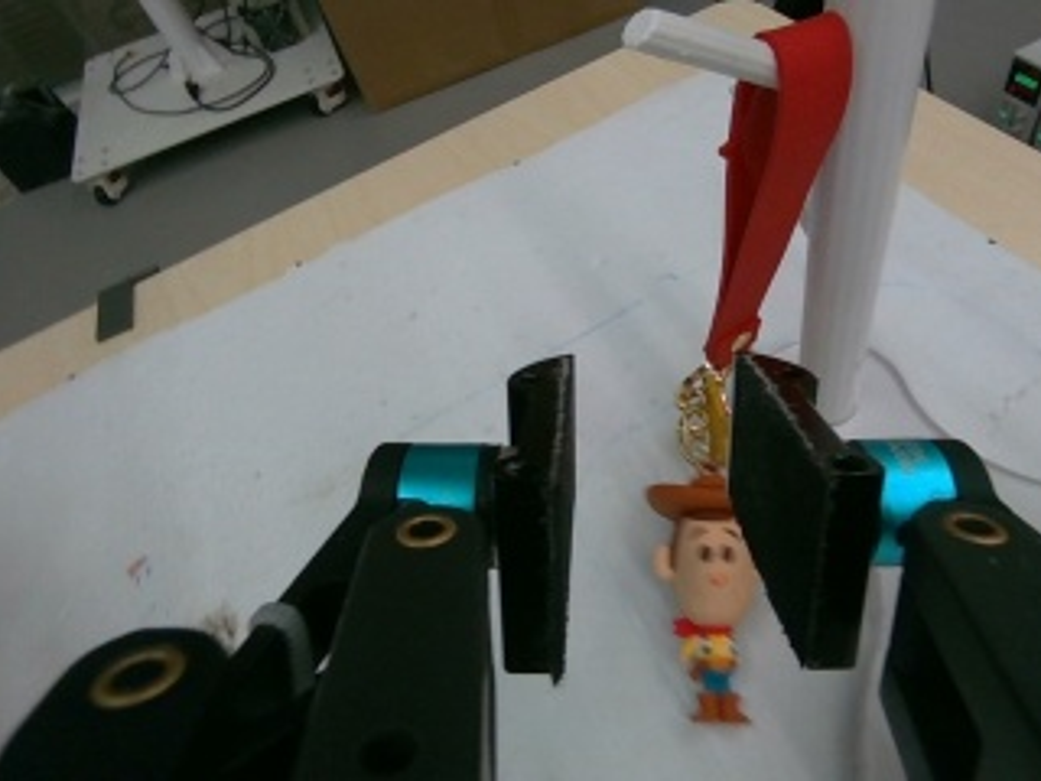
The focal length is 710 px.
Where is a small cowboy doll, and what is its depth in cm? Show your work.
Location: (704, 564)
Edge pixels: (682, 485), (745, 720)
Size in the image = √((745 - 682)² + (720 - 485)²) = 243 px
True size ≈ 6.9 cm
Distance = focal length · true size / size in the image = 710 · 6.9 / 243 = 20.2 cm
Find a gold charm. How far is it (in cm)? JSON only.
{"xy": [704, 411], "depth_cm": 24.7}
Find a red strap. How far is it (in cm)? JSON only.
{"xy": [785, 122], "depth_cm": 14.3}
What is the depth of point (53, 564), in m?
0.283
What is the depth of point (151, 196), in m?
1.662
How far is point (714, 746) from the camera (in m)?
0.197
